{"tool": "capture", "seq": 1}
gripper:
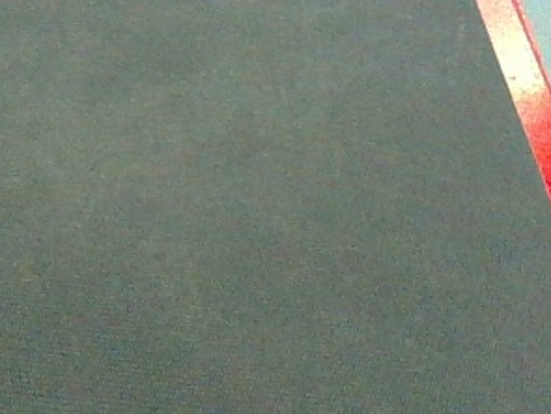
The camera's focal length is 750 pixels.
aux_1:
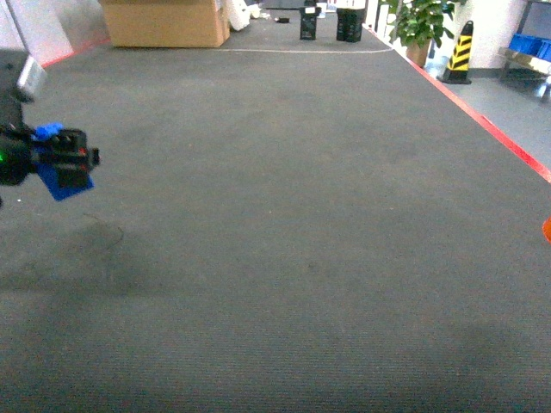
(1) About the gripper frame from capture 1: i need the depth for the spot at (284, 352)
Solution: About 302 mm
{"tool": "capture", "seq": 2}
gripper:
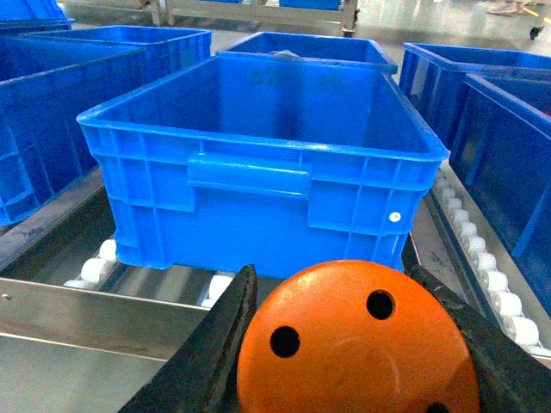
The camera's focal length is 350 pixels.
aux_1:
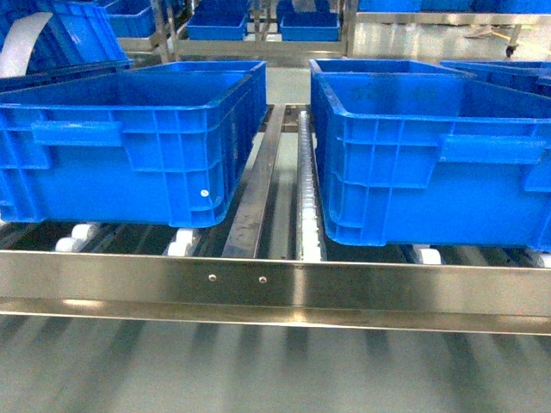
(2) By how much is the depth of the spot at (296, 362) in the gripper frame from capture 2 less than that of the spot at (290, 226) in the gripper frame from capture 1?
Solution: 298 mm
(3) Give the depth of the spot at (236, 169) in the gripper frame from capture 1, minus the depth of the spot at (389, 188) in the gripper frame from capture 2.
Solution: 102 mm
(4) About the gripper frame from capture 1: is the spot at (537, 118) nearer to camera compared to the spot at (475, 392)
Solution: No
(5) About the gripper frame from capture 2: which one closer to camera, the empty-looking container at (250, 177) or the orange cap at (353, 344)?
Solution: The orange cap
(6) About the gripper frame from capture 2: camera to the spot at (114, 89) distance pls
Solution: About 613 mm
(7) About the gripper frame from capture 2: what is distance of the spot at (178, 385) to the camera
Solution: About 60 mm
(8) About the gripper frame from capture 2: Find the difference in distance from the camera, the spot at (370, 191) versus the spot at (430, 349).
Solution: About 223 mm
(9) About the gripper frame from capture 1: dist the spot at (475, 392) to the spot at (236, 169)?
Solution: About 159 mm
